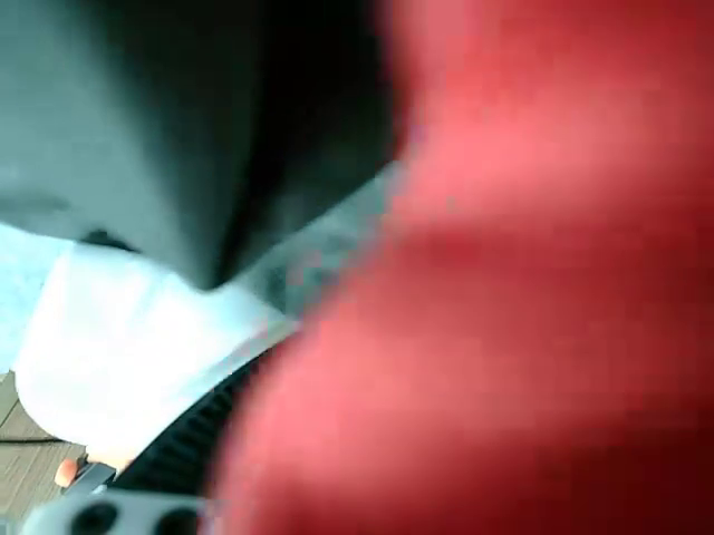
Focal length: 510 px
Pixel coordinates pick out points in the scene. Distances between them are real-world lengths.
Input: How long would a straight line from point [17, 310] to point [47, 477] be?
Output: Close to 24.3 cm.
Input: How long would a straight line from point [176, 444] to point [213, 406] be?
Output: Close to 1.3 cm.
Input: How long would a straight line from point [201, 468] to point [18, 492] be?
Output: Close to 38.2 cm.
